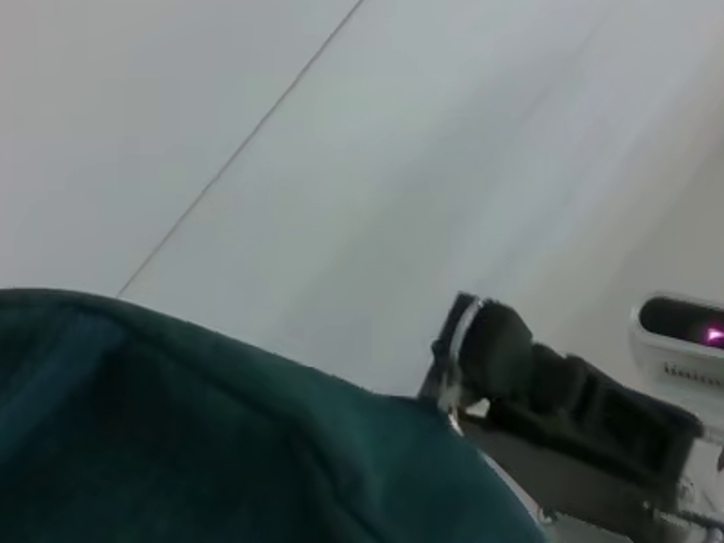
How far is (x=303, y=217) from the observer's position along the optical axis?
2.728ft

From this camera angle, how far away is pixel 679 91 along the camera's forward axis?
137.1 centimetres

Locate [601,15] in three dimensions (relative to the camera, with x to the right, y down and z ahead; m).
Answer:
(0.221, -0.237, 1.041)

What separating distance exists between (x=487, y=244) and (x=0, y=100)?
708mm

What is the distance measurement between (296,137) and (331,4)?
0.101 metres

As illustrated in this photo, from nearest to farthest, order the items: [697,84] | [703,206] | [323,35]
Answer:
[323,35], [697,84], [703,206]

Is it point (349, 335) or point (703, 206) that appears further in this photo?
point (703, 206)

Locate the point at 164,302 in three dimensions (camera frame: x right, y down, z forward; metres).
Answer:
(-0.136, 0.021, 0.752)

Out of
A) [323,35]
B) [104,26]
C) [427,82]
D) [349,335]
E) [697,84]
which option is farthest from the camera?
[697,84]

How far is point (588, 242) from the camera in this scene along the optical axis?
145.8 cm

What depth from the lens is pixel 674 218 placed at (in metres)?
1.686

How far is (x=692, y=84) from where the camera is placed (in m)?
1.397

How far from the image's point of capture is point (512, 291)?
1.332m

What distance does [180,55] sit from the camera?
614 mm

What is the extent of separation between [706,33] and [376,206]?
60.2 cm

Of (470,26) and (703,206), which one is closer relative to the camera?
(470,26)

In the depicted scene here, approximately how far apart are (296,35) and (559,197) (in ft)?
2.065

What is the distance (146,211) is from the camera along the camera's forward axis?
677mm

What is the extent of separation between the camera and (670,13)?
118.0 cm

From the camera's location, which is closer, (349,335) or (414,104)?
(414,104)

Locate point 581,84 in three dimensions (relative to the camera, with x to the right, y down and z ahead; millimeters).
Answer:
(216, -185, 1105)

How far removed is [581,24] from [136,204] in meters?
0.518

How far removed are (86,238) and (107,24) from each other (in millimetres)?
142
